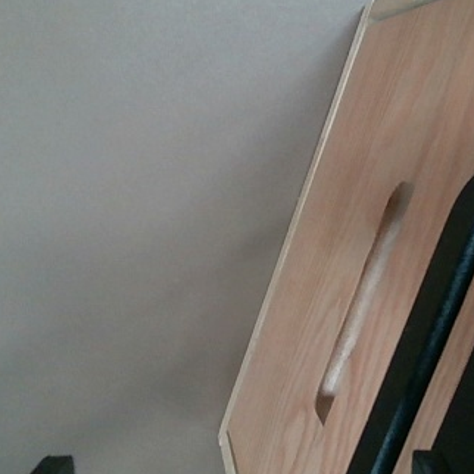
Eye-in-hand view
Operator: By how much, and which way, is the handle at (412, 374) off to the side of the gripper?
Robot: Close to 4.6cm to the right.
